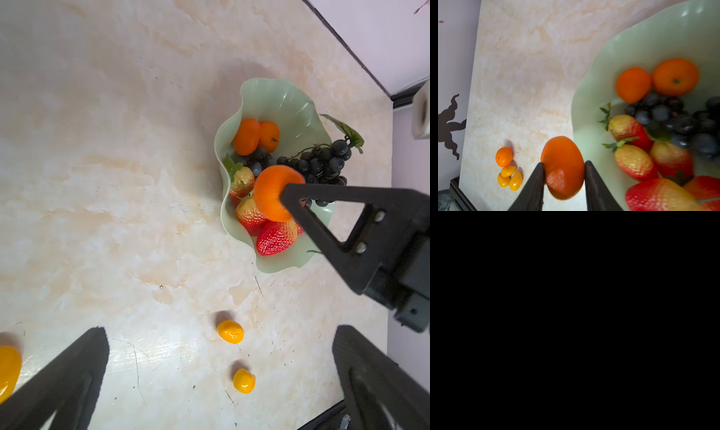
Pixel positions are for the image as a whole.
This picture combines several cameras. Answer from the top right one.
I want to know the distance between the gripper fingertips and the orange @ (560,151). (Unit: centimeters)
Approx. 1.4 centimeters.
